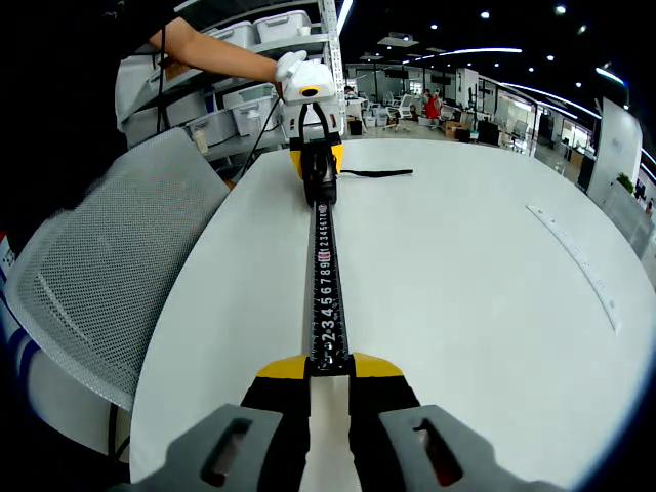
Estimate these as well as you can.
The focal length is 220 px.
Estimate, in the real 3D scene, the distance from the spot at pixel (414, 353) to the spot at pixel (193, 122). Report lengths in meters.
1.684 m
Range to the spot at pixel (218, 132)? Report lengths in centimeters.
113.3 cm
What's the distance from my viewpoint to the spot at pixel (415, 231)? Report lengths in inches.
9.8 in
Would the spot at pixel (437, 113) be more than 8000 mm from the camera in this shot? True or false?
False
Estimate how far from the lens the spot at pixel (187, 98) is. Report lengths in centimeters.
146.8 cm
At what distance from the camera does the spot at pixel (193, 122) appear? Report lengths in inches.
41.7 in
